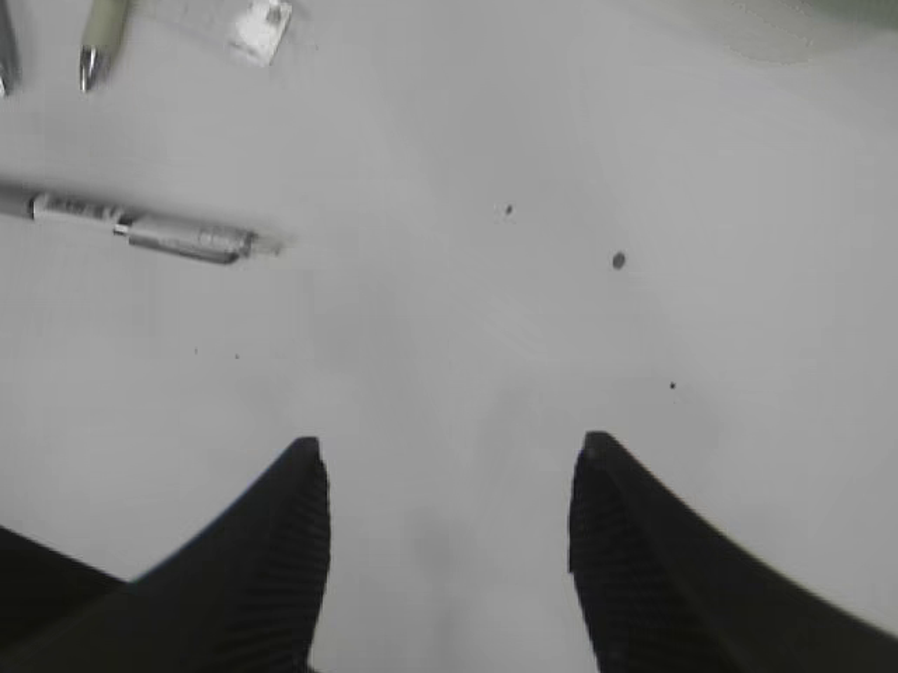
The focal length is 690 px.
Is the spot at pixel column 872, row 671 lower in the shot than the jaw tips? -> Yes
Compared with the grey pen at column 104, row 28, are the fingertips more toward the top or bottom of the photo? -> Bottom
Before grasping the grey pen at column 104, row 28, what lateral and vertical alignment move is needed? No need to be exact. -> Left by 123 millimetres, up by 62 millimetres
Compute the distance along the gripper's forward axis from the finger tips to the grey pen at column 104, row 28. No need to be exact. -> Approx. 182 millimetres
